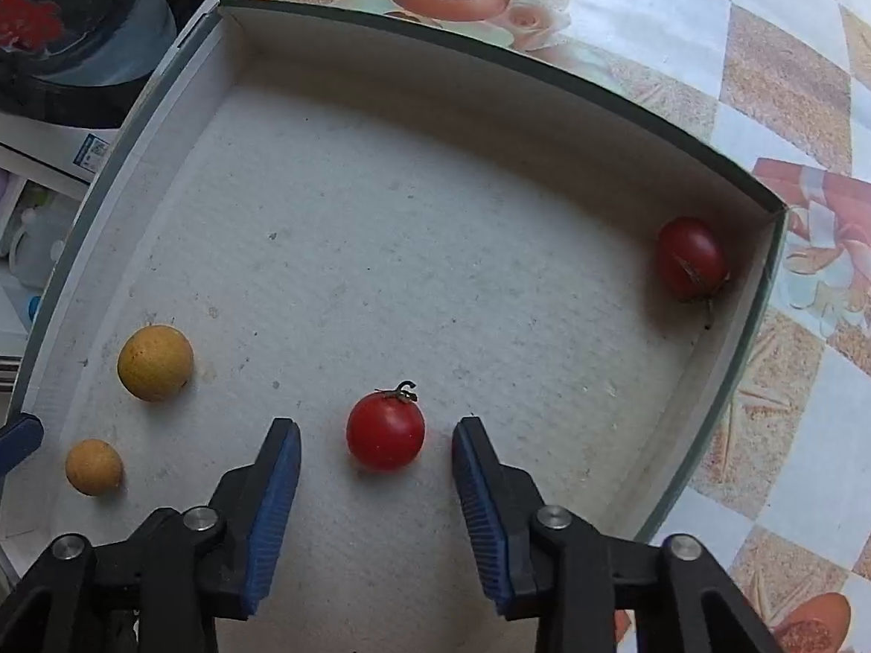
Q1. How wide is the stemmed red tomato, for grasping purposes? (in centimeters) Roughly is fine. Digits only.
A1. 2

